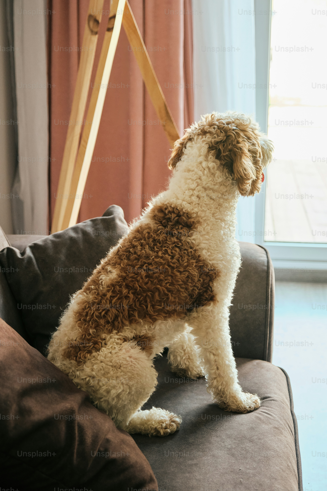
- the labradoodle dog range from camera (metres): 0.898
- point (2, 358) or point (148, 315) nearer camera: point (2, 358)
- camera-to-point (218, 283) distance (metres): 0.961
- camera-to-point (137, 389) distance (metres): 0.848
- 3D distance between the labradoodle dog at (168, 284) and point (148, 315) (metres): 0.067
